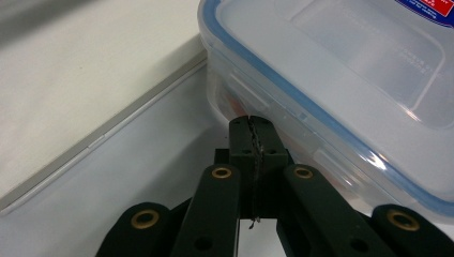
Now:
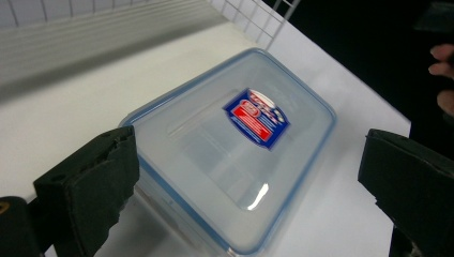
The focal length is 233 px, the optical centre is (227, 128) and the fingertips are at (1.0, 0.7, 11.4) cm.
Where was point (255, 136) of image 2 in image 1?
[427, 9]
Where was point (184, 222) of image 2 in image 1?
[330, 146]
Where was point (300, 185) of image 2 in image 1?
out of view
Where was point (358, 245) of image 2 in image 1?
out of view
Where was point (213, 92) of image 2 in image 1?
out of view
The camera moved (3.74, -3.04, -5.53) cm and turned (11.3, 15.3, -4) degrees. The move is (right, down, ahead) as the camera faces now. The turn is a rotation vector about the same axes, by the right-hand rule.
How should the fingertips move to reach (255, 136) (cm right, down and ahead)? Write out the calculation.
Match in image 1: (427, 9)
Lens distortion: small
With the camera's turn undone = (427, 9) rotated by (-11.3, -15.3, 4) degrees = (333, 85)
Disparity in x = 333 - 255 = 78 px
Pixels from centre = 333 - 227 = 106 px
Depth = (focal length * move right - pixels from centre * move ahead) / disparity = (233 * 3.74 - 106 * (-5.53)) / 78 = (871.42 - (-586.18)) / 78 = 1457.6 / 78 = 18.7 cm
Right of the camera = (x - centre x) * depth / focal length = (255 - 227) * 18.7 / 233 = 2.2 cm
Down from the camera = (y - centre y) * depth / focal length = (136 - 128) * 18.7 / 233 = 0.6 cm
From the fingertips = (right, down, depth) - fingertips = (2.2, 0.6, 18.7) - (1.0, 0.7, 11.4) = (1.2, -0.1, 7.3) cm
If I closed now, would that point be between the fingertips? no
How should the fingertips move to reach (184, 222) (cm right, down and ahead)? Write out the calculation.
Match in image 1: (330, 146)
Lens distortion: small
With the camera's turn undone = (330, 146) rotated by (-11.3, -15.3, 4) degrees = (261, 195)
Disparity in x = 261 - 184 = 77 px
Pixels from centre = 261 - 227 = 34 px
Depth = (focal length * move right - pixels from centre * move ahead) / disparity = (233 * 3.74 - 34 * (-5.53)) / 77 = (871.42 - (-188.02)) / 77 = 1059.44 / 77 = 13.8 cm
Right of the camera = (x - centre x) * depth / focal length = (184 - 227) * 13.8 / 233 = -2.5 cm
Down from the camera = (y - centre y) * depth / focal length = (222 - 128) * 13.8 / 233 = 5.6 cm
From the fingertips = (right, down, depth) - fingertips = (-2.5, 5.6, 13.8) - (1.0, 0.7, 11.4) = (-3.5, 4.9, 2.4) cm
If I closed now, would that point be between the fingertips? no
